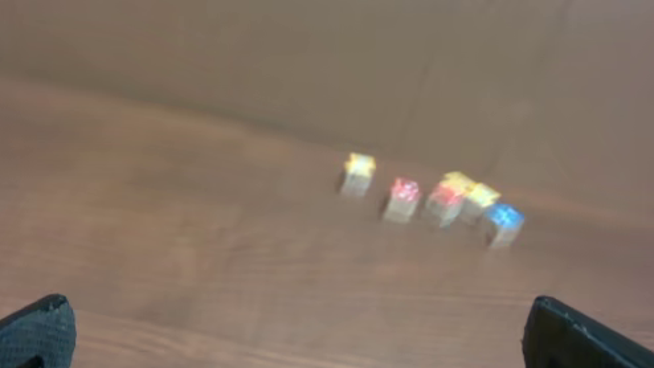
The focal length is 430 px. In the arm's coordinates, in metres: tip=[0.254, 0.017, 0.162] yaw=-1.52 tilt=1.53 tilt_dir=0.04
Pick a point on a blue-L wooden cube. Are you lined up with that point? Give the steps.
Blue-L wooden cube: pixel (505, 219)
Where the gripper would land if it went straight down: below the image
Error right in the image ≈ 0.274 m
Error up in the image ≈ 0.323 m
Image right, in the arm's axes = (cos(yaw), sin(yaw)) = (cos(-1.52), sin(-1.52)) = (0.051, -0.999)
Image up, in the arm's axes = (-sin(yaw), cos(yaw)) = (0.999, 0.051)
Move = error right * image right + error up * image up = 0.274 * (0.051, -0.999) + 0.323 * (0.999, 0.051) = (0.337, -0.257) m
Target = tip + move = (0.254, 0.017) + (0.337, -0.257) = (0.591, -0.240) m
Distance to move = sqrt(0.337^2 + (-0.257)^2) = 0.424 m
Lined up (within 0.02 m)? 0.424 >= 0.02, so no
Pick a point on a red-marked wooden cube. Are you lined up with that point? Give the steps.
Red-marked wooden cube: pixel (404, 195)
Where the gripper would land if it went straight down: below the image
Error right in the image ≈ 0.160 m
Error up in the image ≈ 0.339 m
Image right, in the arm's axes = (cos(yaw), sin(yaw)) = (cos(-1.52), sin(-1.52)) = (0.051, -0.999)
Image up, in the arm's axes = (-sin(yaw), cos(yaw)) = (0.999, 0.051)
Move = error right * image right + error up * image up = 0.160 * (0.051, -0.999) + 0.339 * (0.999, 0.051) = (0.347, -0.143) m
Target = tip + move = (0.254, 0.017) + (0.347, -0.143) = (0.601, -0.126) m
Distance to move = sqrt(0.347^2 + (-0.143)^2) = 0.375 m
Lined up (within 0.02 m)? 0.375 >= 0.02, so no
